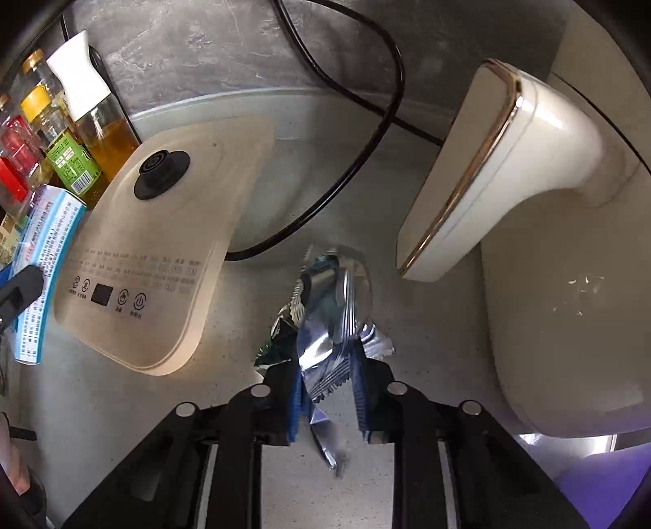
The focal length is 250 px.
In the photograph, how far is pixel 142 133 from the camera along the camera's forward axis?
203mm

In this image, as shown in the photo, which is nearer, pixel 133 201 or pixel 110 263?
pixel 110 263

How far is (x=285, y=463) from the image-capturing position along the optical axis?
0.104 metres

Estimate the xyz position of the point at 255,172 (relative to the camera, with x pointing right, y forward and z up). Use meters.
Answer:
(-0.050, 0.163, 0.076)

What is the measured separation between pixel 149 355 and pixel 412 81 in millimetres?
259

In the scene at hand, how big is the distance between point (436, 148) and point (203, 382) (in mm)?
248

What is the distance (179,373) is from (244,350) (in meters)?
0.046

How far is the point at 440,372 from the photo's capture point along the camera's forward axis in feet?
0.403

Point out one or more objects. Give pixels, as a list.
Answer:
- air fryer (562, 252)
- counter (122, 406)

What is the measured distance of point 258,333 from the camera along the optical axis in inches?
5.30

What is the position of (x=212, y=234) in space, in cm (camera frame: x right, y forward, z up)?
(-6.4, 13.1, 2.5)

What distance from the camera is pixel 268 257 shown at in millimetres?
155

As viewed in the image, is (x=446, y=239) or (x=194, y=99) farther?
(x=194, y=99)

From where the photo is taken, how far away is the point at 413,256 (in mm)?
105

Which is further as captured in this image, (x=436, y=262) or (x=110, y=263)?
(x=110, y=263)

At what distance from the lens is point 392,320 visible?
0.137 metres

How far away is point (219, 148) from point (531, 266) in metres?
0.222

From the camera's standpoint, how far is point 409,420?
62 mm
